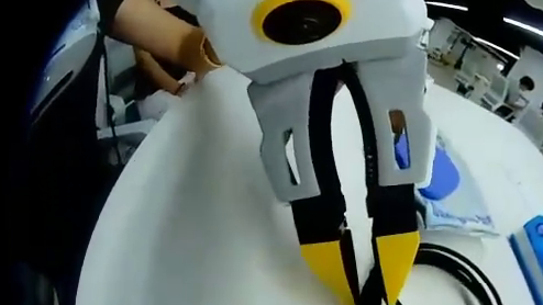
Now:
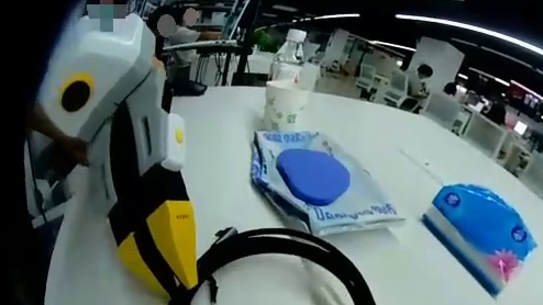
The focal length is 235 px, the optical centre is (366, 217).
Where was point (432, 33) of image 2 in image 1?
[537, 45]
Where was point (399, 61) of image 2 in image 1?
[500, 65]
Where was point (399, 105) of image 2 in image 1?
[494, 110]
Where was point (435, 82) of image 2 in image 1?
[534, 97]
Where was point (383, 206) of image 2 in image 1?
[484, 217]
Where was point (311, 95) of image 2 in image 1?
hidden
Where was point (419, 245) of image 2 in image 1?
[502, 262]
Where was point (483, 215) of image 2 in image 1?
out of view
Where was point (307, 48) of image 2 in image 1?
hidden
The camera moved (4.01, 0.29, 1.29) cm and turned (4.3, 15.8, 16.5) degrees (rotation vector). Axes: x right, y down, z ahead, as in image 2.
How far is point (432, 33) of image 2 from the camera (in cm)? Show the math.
In image 1: (537, 45)
Lens distortion: too large to triangulate
Depth ≈ 353.7 cm
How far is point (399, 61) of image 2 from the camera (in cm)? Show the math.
In image 1: (500, 65)
Lens distortion: too large to triangulate
Depth ≈ 409.5 cm
